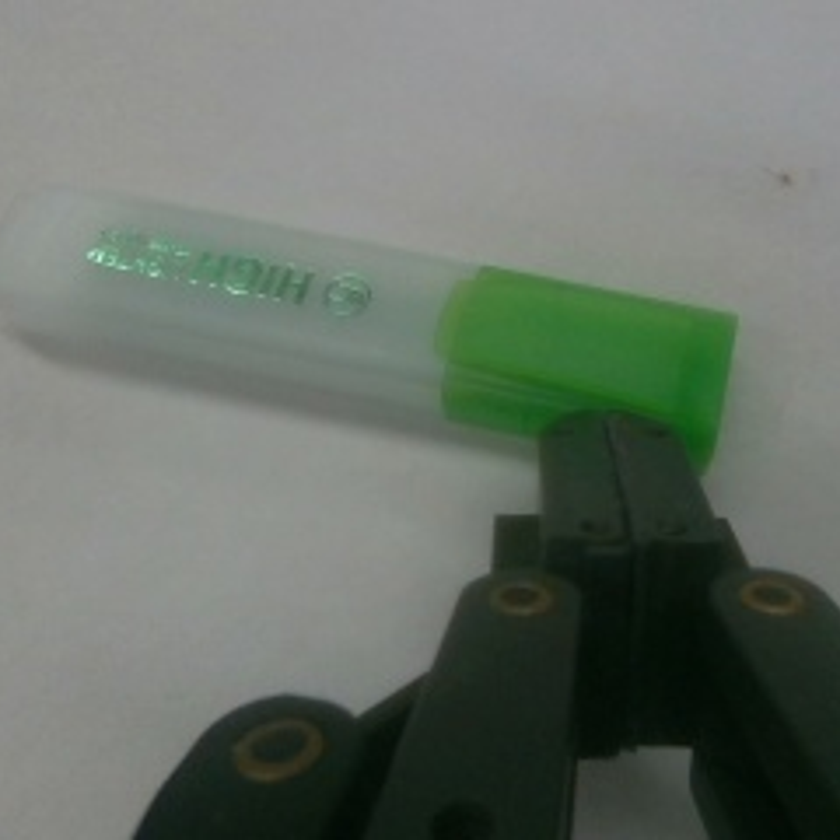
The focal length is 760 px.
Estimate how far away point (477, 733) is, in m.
0.05
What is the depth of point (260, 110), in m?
0.15
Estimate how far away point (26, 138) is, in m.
0.15
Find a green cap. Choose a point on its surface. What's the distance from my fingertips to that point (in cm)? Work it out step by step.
Where the fingertips would meet: at (591, 463), depth ≈ 11.2 cm
Green cap: at (586, 351), depth ≈ 11.0 cm
Ahead = object depth - fingertip depth = 11.0 - 11.2 = -0.2 cm
Right of the fingertips ≈ -0.1 cm
Down from the fingertips ≈ -1.6 cm
Total distance = √(ahead² + right² + down²) = √((-0.2)² + (-0.1)² + (-1.6)²) = 1.6 cm
